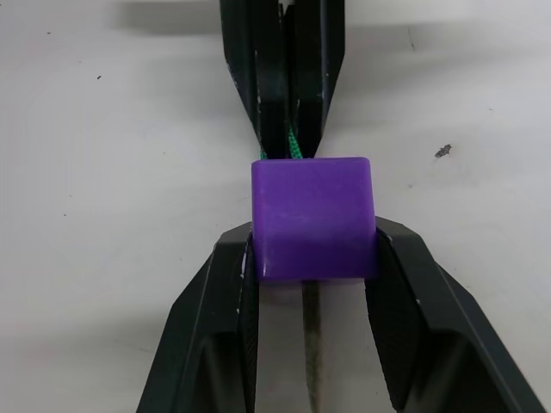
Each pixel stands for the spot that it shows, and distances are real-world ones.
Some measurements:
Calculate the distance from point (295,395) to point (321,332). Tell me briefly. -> About 16 mm, straight-line.
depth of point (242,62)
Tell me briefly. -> Looks like 88 mm.
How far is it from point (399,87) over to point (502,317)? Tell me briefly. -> It's about 83 mm.
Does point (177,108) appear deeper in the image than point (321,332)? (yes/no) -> yes
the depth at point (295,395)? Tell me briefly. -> Its depth is about 83 mm.
